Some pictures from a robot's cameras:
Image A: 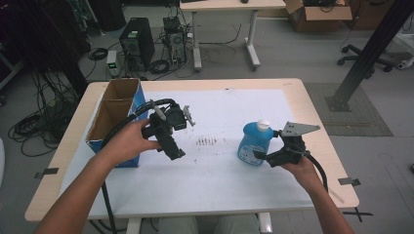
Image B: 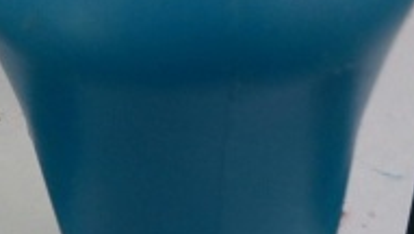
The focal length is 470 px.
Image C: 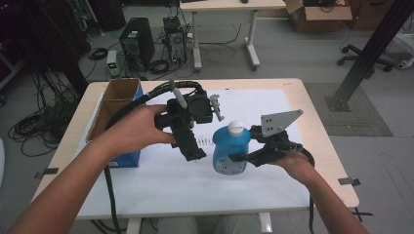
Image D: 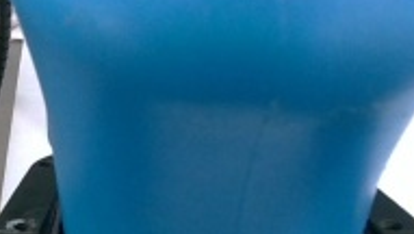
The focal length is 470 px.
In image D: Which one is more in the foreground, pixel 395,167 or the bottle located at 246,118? bottle located at 246,118
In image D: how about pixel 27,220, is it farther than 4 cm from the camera Yes.
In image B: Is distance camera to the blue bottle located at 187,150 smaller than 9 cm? Yes.
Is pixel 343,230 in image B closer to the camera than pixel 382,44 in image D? No.
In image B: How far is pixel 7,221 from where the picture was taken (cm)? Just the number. 21.0
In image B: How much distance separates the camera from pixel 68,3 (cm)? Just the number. 3.8
